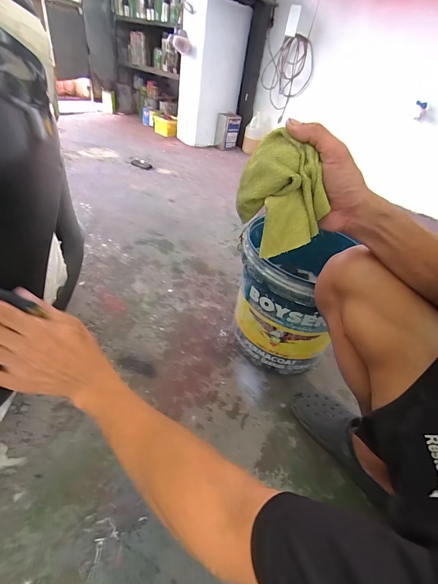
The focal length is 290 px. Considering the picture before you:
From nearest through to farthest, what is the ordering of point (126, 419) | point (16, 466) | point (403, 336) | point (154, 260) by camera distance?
1. point (126, 419)
2. point (403, 336)
3. point (16, 466)
4. point (154, 260)

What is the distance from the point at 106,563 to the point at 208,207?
1412 mm

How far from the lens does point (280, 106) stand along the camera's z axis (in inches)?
94.05

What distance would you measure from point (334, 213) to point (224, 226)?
1.052 meters

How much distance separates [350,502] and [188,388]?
0.399 meters

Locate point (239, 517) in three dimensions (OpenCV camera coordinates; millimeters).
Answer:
(17, 182, 237)

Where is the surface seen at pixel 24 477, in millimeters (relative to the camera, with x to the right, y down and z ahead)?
(-344, 328, 518)

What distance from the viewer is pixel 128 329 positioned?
81.6 centimetres

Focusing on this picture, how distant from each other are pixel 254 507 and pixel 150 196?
1.530m

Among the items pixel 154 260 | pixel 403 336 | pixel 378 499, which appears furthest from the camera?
pixel 154 260

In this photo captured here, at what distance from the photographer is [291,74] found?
2.219m

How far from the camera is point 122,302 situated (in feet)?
2.946

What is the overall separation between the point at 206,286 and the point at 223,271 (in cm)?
12.5

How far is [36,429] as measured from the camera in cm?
58.3

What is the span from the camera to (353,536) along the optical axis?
0.186 meters

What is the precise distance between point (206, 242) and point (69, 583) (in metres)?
1.066

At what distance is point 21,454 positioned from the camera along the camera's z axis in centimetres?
54.5

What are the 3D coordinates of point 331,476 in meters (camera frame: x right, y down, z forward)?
(0.233, 0.382, 0.608)

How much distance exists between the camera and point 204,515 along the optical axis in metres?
0.247

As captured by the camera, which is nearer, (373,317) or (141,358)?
(373,317)

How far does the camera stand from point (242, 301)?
0.716 metres

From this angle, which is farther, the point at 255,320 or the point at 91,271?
the point at 91,271

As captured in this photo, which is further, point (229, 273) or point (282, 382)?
point (229, 273)
